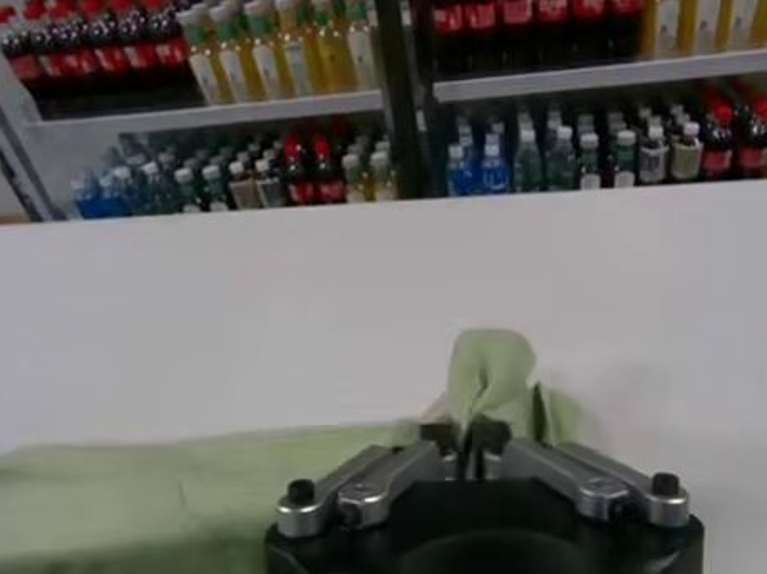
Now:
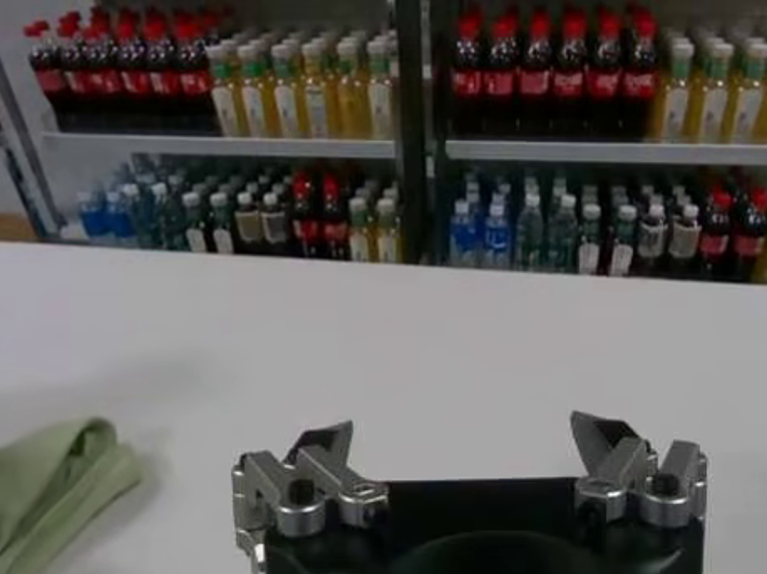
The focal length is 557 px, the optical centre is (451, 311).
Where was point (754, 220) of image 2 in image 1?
[758, 130]
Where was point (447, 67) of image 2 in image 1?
[427, 5]
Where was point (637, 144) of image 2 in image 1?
[629, 64]
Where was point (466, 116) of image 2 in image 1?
[451, 55]
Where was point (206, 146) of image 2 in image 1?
[192, 118]
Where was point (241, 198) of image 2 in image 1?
[233, 168]
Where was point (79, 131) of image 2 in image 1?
[62, 117]
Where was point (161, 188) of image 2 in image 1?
[152, 167]
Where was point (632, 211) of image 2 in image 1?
[630, 136]
